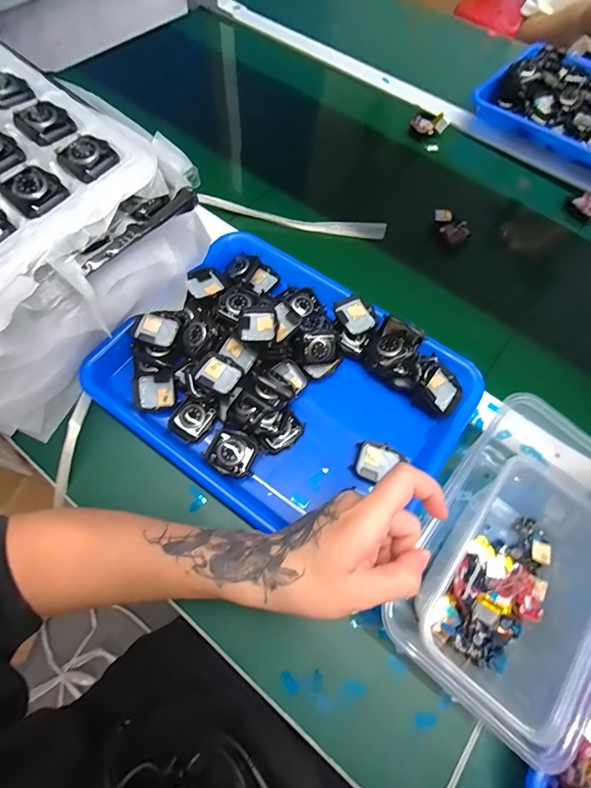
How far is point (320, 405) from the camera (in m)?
0.339
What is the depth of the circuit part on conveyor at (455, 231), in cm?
48.3
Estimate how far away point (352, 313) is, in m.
0.387
